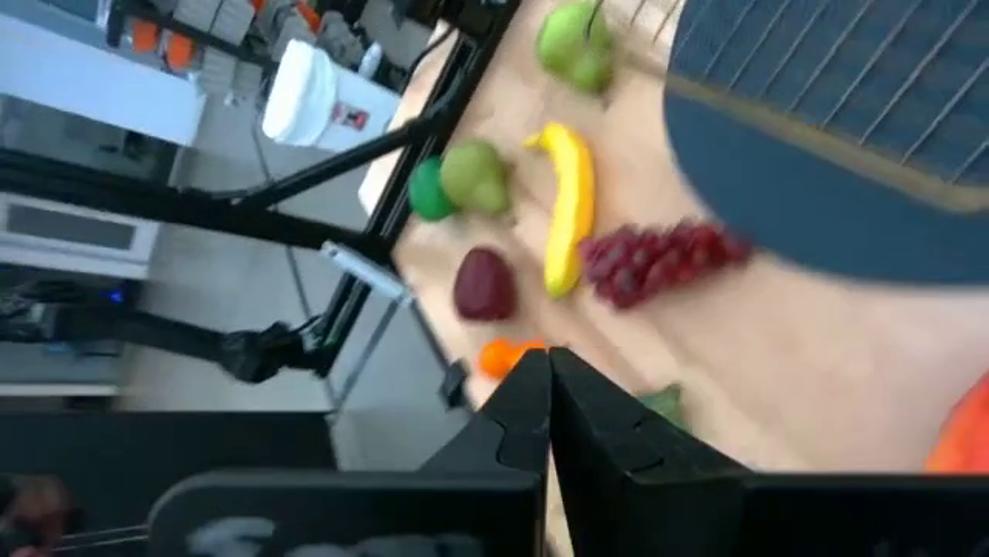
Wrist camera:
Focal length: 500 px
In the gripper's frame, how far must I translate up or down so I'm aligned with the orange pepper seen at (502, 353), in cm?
19.1 cm down.
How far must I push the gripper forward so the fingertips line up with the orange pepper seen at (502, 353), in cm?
35.5 cm forward.
